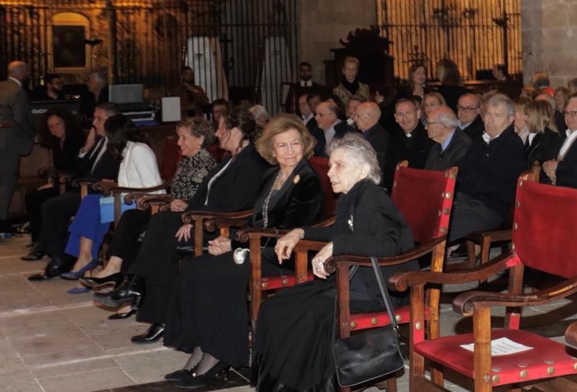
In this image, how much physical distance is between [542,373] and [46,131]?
5.84 metres

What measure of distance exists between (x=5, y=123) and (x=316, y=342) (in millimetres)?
5624

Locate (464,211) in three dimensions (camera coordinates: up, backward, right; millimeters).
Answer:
(-83, -5259, 954)

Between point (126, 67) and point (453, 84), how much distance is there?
10380mm

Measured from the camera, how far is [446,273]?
130 inches

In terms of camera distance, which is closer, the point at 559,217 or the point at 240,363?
the point at 559,217

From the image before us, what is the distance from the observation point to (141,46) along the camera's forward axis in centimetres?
1807

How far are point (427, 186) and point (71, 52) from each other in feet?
50.3

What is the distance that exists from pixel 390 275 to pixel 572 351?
0.88 metres

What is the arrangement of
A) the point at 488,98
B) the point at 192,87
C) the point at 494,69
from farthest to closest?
1. the point at 494,69
2. the point at 192,87
3. the point at 488,98

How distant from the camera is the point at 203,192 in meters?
5.23

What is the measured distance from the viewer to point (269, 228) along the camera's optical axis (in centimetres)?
420

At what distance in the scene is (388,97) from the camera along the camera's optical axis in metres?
9.28

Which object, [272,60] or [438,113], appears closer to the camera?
[438,113]

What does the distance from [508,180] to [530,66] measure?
603cm

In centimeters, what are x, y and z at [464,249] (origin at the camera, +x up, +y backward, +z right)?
(-37, -677, 123)

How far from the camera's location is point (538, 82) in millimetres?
9231

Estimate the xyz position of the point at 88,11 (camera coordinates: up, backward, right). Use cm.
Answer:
(355, -1854, -385)

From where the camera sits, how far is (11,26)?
14.6m

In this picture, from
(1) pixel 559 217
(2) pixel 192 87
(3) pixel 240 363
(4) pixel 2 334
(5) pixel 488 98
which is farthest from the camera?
(2) pixel 192 87

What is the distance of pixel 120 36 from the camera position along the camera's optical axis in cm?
1819

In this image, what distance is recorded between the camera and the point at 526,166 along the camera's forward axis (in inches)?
221

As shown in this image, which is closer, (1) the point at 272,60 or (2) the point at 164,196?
(2) the point at 164,196
